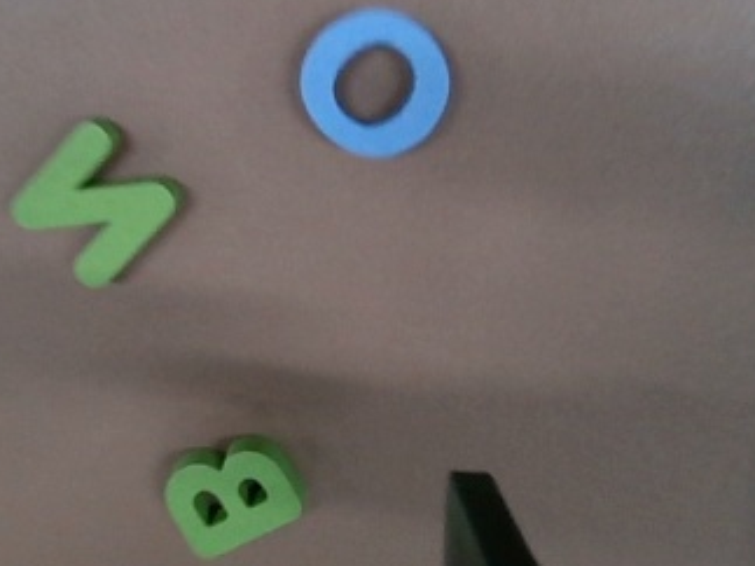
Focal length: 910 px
<question>What about the small green letter near (227, 499), within 20 cm of the jaw tips? Answer yes or no.</question>
<answer>yes</answer>
